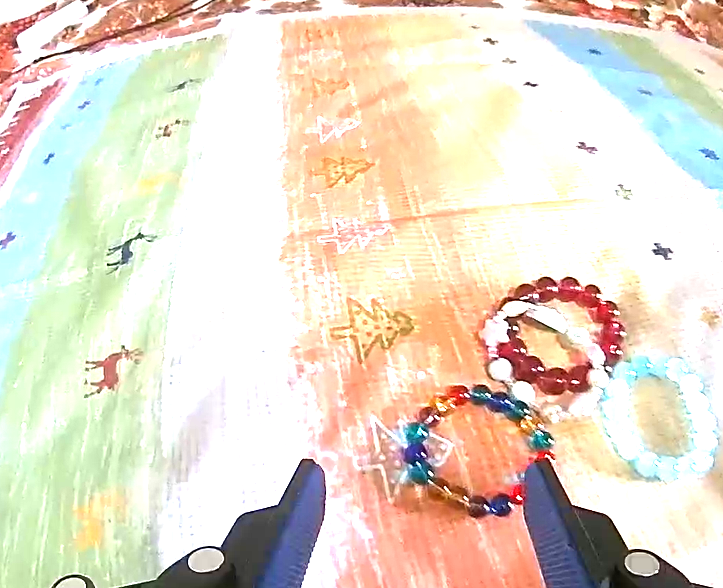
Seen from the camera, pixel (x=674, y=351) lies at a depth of 219 millimeters.
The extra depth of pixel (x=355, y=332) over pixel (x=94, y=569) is 78 millimeters.
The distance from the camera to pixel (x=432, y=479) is 184 millimeters.
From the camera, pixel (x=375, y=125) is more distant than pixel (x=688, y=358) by 149 millimeters.
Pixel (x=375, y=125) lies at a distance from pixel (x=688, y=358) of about 278 millimeters.
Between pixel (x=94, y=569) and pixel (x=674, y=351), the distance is 306 millimeters.
